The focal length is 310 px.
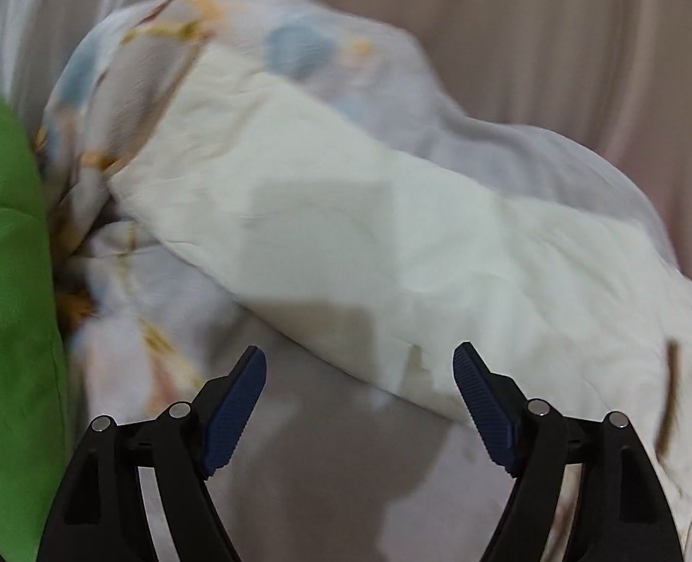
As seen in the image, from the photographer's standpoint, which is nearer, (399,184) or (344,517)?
(344,517)

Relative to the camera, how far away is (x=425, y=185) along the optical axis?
0.19 metres

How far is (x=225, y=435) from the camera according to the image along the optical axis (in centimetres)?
7.5

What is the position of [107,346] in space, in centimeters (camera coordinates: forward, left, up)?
(13.1, 13.4, -3.9)

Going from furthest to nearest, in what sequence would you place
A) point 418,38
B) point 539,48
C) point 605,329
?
1. point 418,38
2. point 539,48
3. point 605,329

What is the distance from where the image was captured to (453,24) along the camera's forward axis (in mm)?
235

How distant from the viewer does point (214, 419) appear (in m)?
0.07

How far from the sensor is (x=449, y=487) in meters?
0.14

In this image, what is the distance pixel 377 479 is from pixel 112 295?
0.18 metres

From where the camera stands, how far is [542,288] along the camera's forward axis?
177 millimetres

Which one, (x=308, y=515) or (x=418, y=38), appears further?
(x=418, y=38)

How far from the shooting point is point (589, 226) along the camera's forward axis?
0.563ft

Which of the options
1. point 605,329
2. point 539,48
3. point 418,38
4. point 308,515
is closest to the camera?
point 308,515

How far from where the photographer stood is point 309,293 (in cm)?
16.4

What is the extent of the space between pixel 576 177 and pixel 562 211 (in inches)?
4.47

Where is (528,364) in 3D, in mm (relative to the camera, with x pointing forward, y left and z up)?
(161, -113, -53)

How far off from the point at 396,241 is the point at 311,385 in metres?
0.10

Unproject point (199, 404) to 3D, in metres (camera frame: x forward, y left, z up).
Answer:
(0.077, 0.043, -0.036)

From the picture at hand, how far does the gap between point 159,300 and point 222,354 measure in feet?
0.17

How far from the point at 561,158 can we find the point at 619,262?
0.16m

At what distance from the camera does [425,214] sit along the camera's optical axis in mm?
190

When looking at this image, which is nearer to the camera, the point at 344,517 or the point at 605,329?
the point at 344,517

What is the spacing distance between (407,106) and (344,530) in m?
0.32
